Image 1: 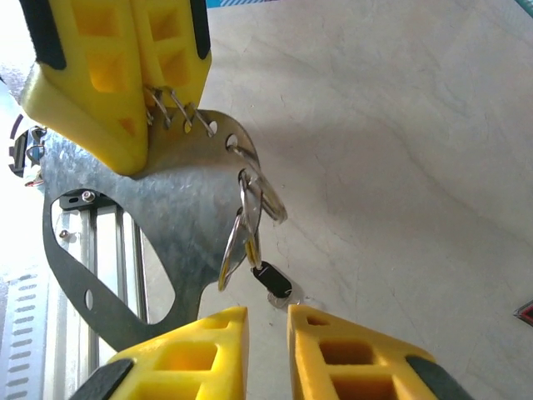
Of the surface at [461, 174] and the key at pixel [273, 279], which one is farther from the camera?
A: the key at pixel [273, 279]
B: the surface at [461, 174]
B
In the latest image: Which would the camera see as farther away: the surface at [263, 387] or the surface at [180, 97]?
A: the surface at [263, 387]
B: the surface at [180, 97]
A
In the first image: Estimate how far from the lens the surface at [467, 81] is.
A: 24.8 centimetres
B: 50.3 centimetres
B
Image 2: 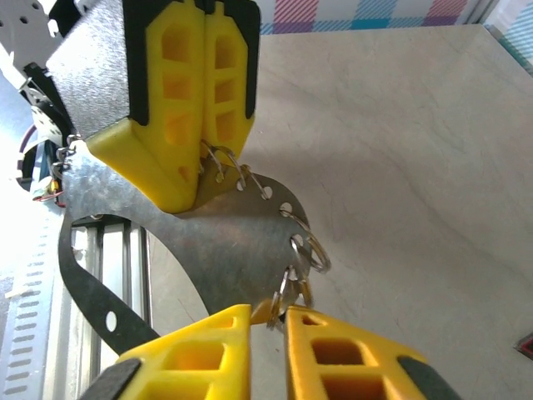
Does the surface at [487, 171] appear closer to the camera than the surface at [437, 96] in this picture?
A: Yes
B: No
A
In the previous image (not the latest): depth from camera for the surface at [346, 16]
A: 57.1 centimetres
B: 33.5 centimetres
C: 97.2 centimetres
A
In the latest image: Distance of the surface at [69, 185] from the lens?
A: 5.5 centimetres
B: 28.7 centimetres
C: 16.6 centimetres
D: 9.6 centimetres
C
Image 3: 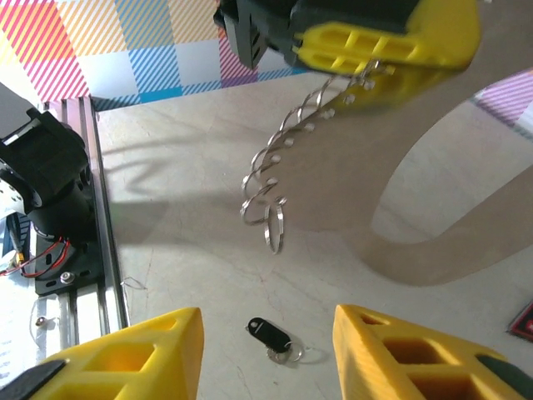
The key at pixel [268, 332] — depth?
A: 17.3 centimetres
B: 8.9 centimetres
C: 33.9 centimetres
C
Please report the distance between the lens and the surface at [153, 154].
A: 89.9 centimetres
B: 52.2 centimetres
B
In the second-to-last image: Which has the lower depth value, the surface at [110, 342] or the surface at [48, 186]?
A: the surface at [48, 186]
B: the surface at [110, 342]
B
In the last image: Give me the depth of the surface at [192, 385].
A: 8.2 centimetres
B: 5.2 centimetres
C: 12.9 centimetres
A
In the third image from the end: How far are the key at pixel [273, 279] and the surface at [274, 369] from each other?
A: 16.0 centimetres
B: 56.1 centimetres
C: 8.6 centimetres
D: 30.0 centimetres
C
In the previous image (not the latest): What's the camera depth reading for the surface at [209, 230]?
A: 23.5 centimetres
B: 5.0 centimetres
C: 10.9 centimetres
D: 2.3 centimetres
C
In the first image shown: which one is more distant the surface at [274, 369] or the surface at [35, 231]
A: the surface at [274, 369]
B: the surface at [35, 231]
B
